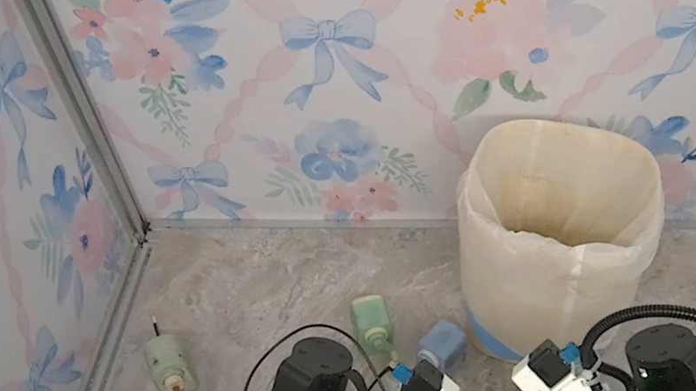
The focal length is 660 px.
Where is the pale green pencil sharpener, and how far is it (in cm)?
(171, 371), 94.3 cm
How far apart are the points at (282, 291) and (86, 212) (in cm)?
35.2
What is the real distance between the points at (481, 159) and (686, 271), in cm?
49.5
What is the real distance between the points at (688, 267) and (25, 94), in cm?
109.2
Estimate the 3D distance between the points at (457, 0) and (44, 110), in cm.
63.2
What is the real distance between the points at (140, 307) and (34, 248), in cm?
21.6
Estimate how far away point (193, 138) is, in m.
1.123
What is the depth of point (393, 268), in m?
1.170
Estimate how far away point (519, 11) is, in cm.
95.0
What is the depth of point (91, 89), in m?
1.044
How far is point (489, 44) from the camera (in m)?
0.995
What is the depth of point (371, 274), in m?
1.160
